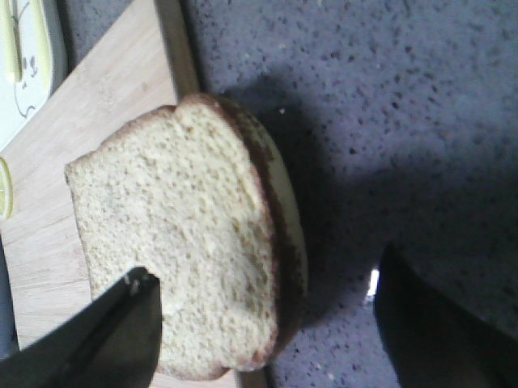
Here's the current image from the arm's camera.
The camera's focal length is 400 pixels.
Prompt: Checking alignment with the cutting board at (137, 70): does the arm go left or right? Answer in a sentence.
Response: Relative to the end effector, the cutting board at (137, 70) falls on the left.

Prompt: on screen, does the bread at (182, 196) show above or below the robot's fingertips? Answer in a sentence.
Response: The bread at (182, 196) appears above the robot's fingertips in the image.

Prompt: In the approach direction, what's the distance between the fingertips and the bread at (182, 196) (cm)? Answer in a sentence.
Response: Counting only the direction the gripper points, the bread at (182, 196) is ahead of the jaw tips by 5.0 cm.

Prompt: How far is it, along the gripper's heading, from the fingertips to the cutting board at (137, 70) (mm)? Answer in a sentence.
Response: Only counting the approach direction, the cutting board at (137, 70) is forward of the fingertip plane by 115 mm.

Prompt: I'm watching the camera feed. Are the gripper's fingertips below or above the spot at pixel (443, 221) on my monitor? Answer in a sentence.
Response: In the picture, the gripper's fingertips are below the spot at pixel (443, 221).

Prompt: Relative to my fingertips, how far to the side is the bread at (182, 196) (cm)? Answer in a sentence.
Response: Lining my fingers up with the bread at (182, 196) takes a sideways move of 3.3 cm left.

